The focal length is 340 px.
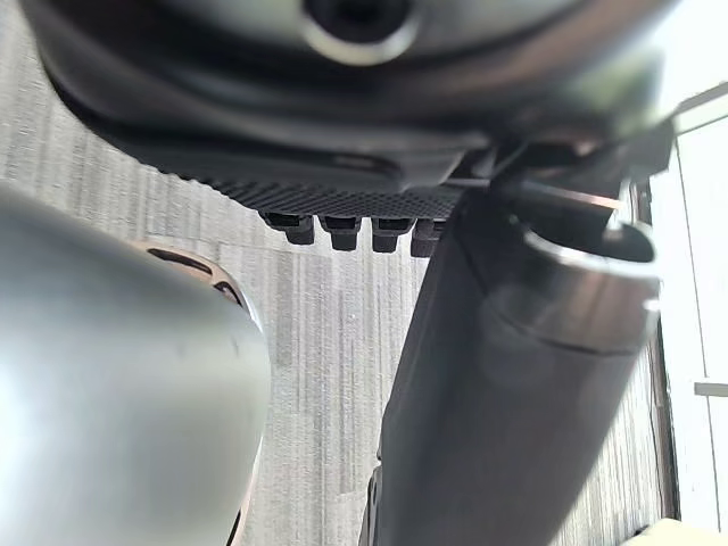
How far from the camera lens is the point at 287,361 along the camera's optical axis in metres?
0.595

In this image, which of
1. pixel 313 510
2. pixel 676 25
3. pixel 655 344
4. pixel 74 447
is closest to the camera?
pixel 676 25

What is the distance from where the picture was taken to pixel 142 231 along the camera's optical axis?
1.607 ft

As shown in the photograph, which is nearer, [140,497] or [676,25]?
[676,25]

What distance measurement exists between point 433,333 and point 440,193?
0.026m

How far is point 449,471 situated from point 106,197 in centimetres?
59.0

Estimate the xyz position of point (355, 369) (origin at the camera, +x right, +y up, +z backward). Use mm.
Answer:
(-46, -153, -667)

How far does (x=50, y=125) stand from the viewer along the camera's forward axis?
0.438 metres

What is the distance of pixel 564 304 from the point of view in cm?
4.3

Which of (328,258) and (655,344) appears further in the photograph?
(655,344)

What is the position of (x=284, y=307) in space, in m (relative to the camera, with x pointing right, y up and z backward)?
(-0.166, -0.028, -0.597)

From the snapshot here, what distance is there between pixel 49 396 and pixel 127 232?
1.527 ft

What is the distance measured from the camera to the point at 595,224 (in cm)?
4.6

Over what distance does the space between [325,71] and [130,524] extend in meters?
0.165

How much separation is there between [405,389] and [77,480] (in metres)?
0.120

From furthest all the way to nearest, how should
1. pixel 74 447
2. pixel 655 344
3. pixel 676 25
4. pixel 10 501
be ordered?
pixel 655 344 > pixel 74 447 > pixel 10 501 > pixel 676 25

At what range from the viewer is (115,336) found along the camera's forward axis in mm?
135

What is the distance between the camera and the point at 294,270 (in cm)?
60.8

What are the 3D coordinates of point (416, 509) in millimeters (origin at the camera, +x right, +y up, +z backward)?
(7, -41, -64)

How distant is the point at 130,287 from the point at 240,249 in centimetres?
43.0

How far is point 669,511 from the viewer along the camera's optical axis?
3.686ft

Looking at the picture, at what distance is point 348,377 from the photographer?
658 mm

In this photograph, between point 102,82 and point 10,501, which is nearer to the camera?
point 102,82
